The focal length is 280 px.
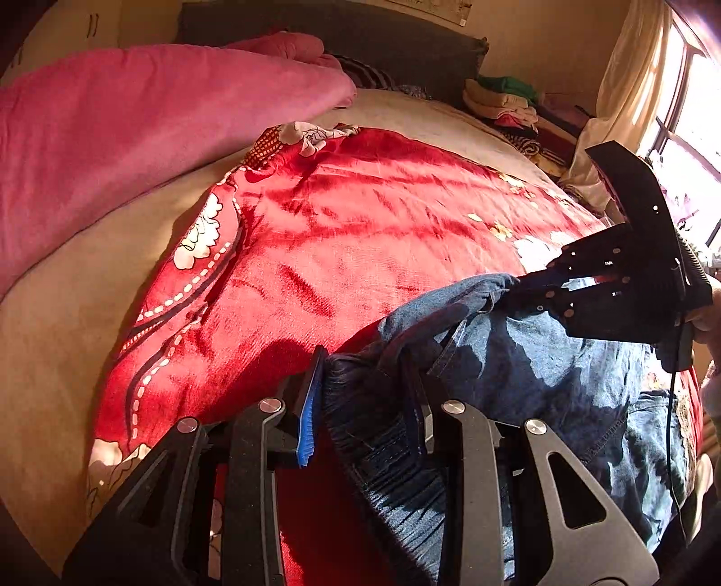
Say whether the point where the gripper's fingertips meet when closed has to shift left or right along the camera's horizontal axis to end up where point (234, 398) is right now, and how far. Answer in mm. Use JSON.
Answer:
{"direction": "left", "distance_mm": 67}

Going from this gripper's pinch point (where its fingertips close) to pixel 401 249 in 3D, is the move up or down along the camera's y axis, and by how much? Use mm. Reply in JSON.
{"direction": "up", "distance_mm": 67}

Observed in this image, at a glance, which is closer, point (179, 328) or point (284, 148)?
point (179, 328)

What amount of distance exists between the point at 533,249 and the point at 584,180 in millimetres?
1631

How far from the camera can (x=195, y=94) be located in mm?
245

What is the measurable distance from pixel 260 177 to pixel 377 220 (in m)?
0.152

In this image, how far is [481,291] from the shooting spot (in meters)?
0.175

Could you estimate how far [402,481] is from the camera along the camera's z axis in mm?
98

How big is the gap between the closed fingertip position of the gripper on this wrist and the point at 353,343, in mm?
37

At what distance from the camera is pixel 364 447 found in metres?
0.107

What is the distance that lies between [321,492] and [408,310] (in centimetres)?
11.7

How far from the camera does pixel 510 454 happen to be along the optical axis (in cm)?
5.9

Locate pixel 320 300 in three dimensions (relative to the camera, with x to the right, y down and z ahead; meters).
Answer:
(-0.025, 0.008, 0.180)

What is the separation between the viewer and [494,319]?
186 millimetres

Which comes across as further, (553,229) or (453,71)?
(453,71)

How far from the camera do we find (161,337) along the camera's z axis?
138mm

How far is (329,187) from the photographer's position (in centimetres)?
28.6

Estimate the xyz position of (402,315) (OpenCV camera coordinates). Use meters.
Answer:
(0.026, 0.017, 0.168)

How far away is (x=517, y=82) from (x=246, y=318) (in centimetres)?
198.6

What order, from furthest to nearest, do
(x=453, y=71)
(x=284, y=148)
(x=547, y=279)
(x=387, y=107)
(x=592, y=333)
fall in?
(x=453, y=71)
(x=387, y=107)
(x=284, y=148)
(x=547, y=279)
(x=592, y=333)

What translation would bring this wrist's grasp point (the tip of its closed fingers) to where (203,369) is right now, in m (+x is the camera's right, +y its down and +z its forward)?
(-0.088, 0.012, 0.005)

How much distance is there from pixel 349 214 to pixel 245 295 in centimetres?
13.0

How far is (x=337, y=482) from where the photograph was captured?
0.365ft

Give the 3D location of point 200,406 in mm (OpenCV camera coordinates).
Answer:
(-85, 64, 122)

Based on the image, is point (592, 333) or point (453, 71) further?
point (453, 71)

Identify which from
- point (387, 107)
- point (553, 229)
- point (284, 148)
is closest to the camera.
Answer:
point (284, 148)

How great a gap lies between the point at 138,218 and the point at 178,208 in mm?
50
